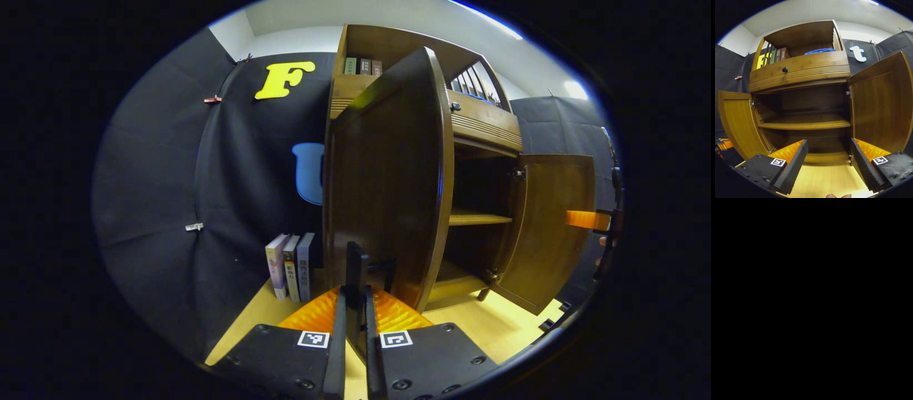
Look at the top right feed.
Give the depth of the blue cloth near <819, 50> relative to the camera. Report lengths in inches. I'd say 17.9 in.
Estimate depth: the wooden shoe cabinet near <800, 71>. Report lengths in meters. It's roughly 0.380 m from the lens.
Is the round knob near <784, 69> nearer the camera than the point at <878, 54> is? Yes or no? yes
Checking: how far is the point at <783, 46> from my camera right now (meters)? The depth is 0.694 m.
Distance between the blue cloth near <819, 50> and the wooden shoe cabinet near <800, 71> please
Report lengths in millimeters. The distance is about 218 mm.
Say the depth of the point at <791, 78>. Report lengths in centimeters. 38.6 cm from the camera.
